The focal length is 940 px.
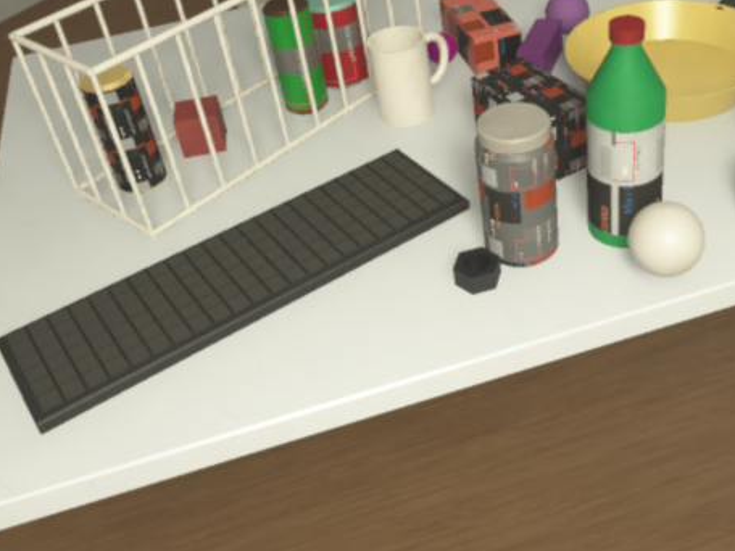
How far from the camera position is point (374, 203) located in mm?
941

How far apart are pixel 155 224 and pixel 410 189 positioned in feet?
0.880

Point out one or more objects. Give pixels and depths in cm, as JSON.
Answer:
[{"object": "box", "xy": [479, 29], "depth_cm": 111.7}, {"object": "jar", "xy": [518, 184], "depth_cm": 79.1}, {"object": "pan", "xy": [693, 45], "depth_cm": 110.9}, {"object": "block", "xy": [194, 129], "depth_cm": 107.0}]

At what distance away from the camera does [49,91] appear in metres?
1.270

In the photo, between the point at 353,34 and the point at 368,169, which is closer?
the point at 368,169

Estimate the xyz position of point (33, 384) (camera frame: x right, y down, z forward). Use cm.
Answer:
(-27.6, 8.9, 82.3)

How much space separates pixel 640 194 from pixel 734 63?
359mm

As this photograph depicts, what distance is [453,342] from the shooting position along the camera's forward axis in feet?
2.633

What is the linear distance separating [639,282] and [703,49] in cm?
43.1

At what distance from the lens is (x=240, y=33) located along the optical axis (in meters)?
1.324

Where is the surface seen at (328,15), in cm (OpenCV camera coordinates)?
(-4.4, -28.7, 103.1)

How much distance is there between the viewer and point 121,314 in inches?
34.37

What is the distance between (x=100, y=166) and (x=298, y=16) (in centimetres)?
28.5

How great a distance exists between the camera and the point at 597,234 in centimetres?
86.7

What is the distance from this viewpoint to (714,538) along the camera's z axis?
164.8 centimetres

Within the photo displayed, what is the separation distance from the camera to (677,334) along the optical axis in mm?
2022

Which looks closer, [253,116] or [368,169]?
[368,169]
